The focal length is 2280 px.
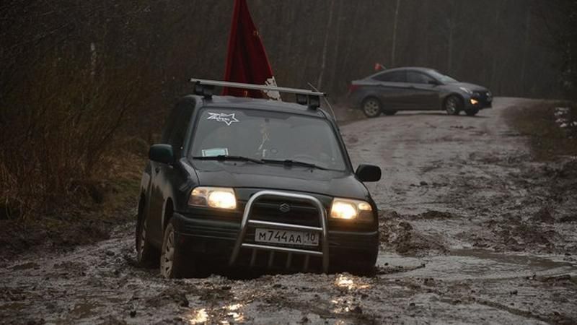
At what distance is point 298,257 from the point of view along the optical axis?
17328mm

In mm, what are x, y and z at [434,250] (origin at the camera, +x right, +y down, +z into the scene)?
(1457, 881, 22766)

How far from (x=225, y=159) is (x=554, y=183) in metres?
18.9

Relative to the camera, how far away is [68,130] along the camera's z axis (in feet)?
92.0

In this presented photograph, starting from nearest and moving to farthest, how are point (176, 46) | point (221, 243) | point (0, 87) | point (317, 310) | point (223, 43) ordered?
point (317, 310) < point (221, 243) < point (0, 87) < point (176, 46) < point (223, 43)

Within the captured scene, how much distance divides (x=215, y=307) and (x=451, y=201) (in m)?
19.0

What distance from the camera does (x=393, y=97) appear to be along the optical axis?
72437 mm

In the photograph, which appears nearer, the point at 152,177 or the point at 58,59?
the point at 152,177

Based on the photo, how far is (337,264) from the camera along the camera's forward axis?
17.6 meters

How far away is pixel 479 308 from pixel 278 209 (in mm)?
3189

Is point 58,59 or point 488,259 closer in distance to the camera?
point 488,259

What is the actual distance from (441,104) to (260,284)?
55.1 m

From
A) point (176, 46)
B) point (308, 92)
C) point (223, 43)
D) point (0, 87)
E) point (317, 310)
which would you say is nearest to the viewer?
point (317, 310)

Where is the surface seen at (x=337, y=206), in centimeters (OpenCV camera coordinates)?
(38, 34, 1767)

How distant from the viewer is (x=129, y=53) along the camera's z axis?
39437 mm

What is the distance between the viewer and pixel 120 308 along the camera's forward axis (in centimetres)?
1399

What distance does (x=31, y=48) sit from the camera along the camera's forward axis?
26766mm

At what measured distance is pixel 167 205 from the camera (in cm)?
1867

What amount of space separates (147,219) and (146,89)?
1339 centimetres

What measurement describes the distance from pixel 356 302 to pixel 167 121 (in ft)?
29.6

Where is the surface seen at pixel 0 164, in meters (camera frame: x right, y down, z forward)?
(-3.17, 0.02, 25.12)

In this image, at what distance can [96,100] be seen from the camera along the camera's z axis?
30266 mm

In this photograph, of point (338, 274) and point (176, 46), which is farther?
point (176, 46)
